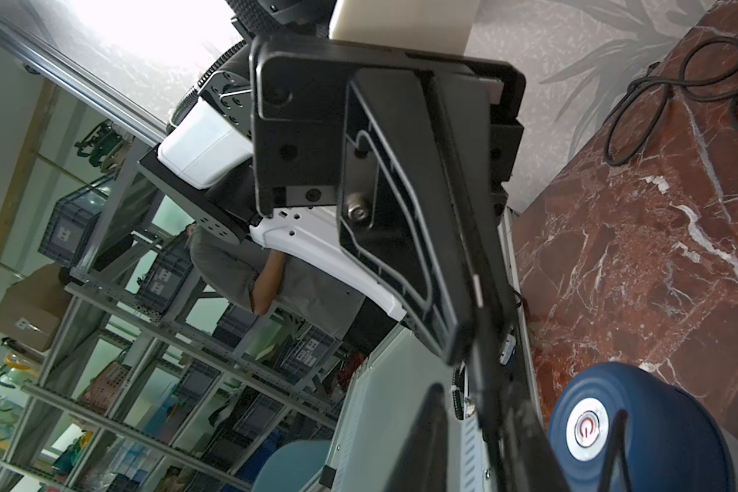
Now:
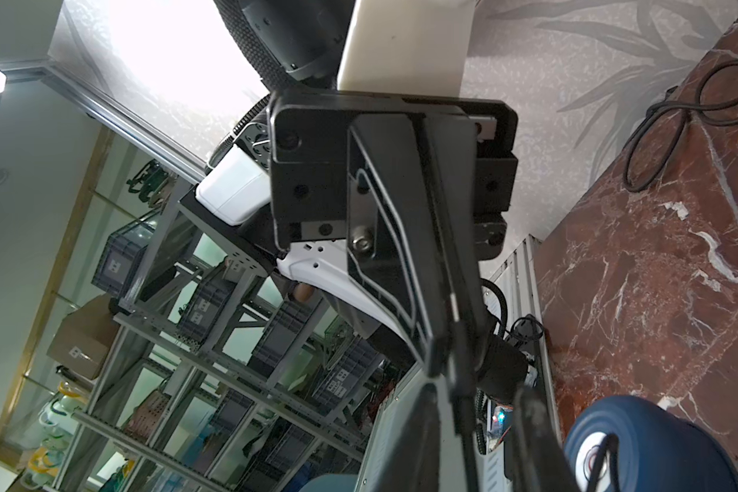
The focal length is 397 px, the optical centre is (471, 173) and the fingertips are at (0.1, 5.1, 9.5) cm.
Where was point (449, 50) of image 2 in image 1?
out of view
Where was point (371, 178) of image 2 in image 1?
[376, 141]
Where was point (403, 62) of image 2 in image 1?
[407, 10]
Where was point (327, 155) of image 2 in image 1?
[320, 113]
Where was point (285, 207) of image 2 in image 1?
[269, 169]
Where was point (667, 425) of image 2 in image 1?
[658, 391]
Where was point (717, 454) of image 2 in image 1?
[703, 417]
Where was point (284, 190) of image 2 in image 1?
[269, 150]
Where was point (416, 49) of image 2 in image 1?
out of view
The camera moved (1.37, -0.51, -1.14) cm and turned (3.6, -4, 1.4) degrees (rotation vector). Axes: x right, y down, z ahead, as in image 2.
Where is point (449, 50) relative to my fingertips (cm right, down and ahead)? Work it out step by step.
Match in image 1: out of view, so can't triangulate
Depth by eye ≈ 15.3 cm
Right of the camera ≈ -0.9 cm
Down from the camera ≈ -4.4 cm
Offset = (right, down, depth) - fingertips = (-0.9, -4.4, 15.3) - (0.1, 5.1, 9.5) = (-1.0, -9.5, 5.8) cm
Between the fingers? no
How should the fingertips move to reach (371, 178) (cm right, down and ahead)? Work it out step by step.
Match in image 1: (376, 141)
Lens distortion: small
Corrected for the turn = (376, 141) rotated by (-3.6, 4, -1.4) degrees = (405, 168)
Parallax in x = 405 - 371 = 34 px
Pixels from centre = 405 - 471 = -66 px
Depth = (focal length × move right - pixels from centre × move ahead) / parallax = (397 × 1.37 - (-66) × (-1.14)) / 34 = (543.89 - 75.24) / 34 = 468.65 / 34 = 13.8 cm
Right of the camera = (x - centre x) × depth / focal length = (371 - 471) × 13.8 / 397 = -3.5 cm
Down from the camera = (y - centre y) × depth / focal length = (178 - 173) × 13.8 / 397 = 0.2 cm
Offset = (right, down, depth) - fingertips = (-3.5, 0.2, 13.8) - (0.1, 5.1, 9.5) = (-3.6, -4.9, 4.3) cm
Between the fingers? no
